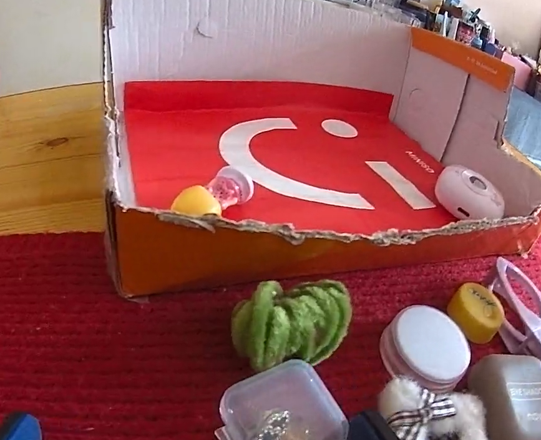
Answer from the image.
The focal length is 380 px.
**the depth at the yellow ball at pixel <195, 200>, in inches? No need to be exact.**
6 inches

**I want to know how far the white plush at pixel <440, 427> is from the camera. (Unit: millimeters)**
105 millimeters

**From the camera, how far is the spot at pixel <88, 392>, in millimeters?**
104 millimeters

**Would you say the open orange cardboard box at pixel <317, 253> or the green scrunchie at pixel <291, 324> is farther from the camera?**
The open orange cardboard box

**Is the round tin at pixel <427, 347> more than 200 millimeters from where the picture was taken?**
Nope

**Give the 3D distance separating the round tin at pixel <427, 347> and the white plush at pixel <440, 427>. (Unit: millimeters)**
34 millimeters

